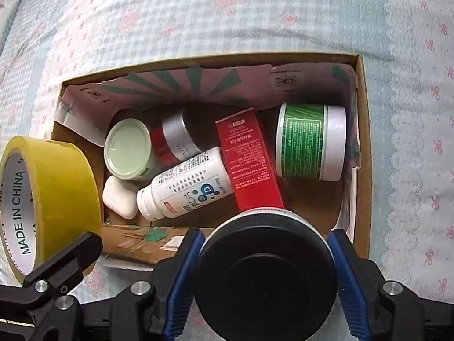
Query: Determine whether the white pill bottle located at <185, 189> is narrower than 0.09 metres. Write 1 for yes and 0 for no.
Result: 1
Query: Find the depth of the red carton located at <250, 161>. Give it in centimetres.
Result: About 24.8 centimetres.
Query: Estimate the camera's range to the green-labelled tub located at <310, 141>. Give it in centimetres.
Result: About 21.2 centimetres.
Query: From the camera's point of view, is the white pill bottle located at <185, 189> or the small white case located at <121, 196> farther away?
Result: The small white case.
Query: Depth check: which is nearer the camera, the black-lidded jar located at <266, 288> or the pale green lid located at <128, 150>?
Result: The black-lidded jar.
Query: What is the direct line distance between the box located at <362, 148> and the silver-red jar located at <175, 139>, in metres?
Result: About 0.175 metres.
